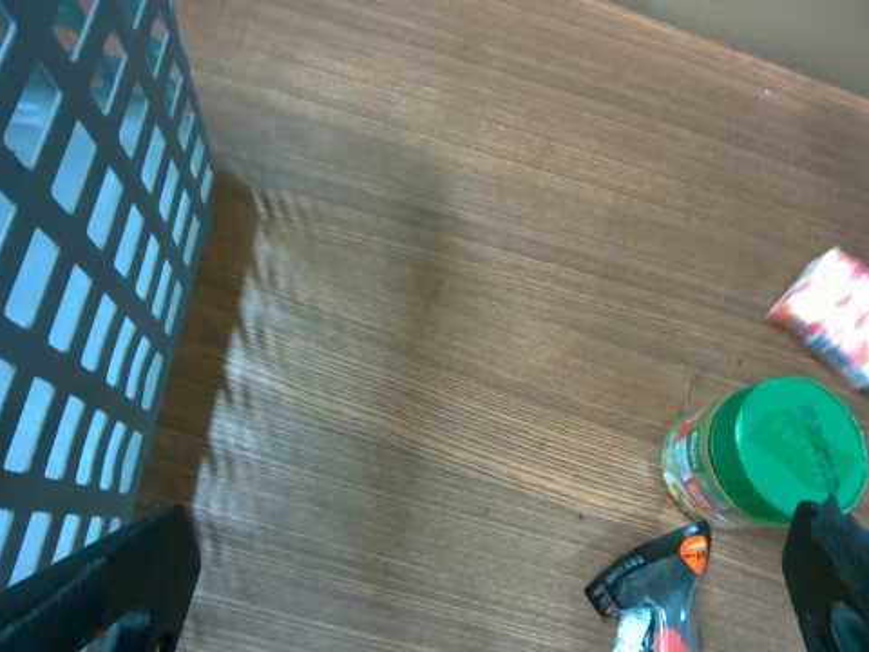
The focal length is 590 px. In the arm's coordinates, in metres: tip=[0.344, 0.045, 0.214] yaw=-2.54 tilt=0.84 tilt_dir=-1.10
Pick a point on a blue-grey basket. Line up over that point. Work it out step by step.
Blue-grey basket: pixel (64, 174)
Spot straight below the gripper: (429, 552)
Offset right in the image ≈ -0.118 m
Offset up in the image ≈ 0.100 m
Image right, in the arm's axes = (cos(yaw), sin(yaw)) = (cos(-2.54), sin(-2.54)) = (-0.824, -0.566)
Image up, in the arm's axes = (-sin(yaw), cos(yaw)) = (0.566, -0.824)
Move = offset right × image right + offset up × image up = -0.118 × (-0.824, -0.566) + 0.100 × (0.566, -0.824) = (0.154, -0.016) m
Target = tip + move = (0.344, 0.045) + (0.154, -0.016) = (0.498, 0.029) m
Distance to move = √(0.154² + (-0.016)²) = 0.155 m
Lined up to begin with (within 0.02 m)? 0.155 ≥ 0.02, so no
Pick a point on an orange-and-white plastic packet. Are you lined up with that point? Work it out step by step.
Orange-and-white plastic packet: pixel (840, 308)
Spot straight below the gripper: (429, 552)
Offset right in the image ≈ 0.247 m
Offset up in the image ≈ 0.142 m
Image right, in the arm's axes = (cos(yaw), sin(yaw)) = (cos(-2.54), sin(-2.54)) = (-0.824, -0.566)
Image up, in the arm's axes = (-sin(yaw), cos(yaw)) = (0.566, -0.824)
Move = offset right × image right + offset up × image up = 0.247 × (-0.824, -0.566) + 0.142 × (0.566, -0.824) = (-0.123, -0.257) m
Target = tip + move = (0.344, 0.045) + (-0.123, -0.257) = (0.221, -0.212) m
Distance to move = √((-0.123)² + (-0.257)²) = 0.285 m
Lined up (within 0.02 m)? 0.285 ≥ 0.02, so no
